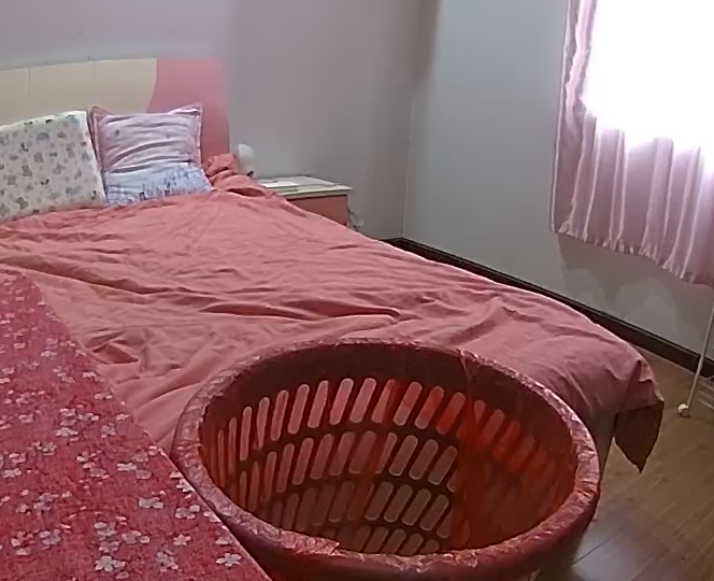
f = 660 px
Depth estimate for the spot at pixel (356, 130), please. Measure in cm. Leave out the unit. 318.8
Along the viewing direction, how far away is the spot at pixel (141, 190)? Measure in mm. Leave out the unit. 2252
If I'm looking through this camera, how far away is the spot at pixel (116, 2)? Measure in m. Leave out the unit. 2.308
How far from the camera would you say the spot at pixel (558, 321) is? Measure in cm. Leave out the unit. 132.3
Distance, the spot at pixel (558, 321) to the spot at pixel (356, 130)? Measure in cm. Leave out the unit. 208.8
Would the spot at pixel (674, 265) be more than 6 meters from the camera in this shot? no
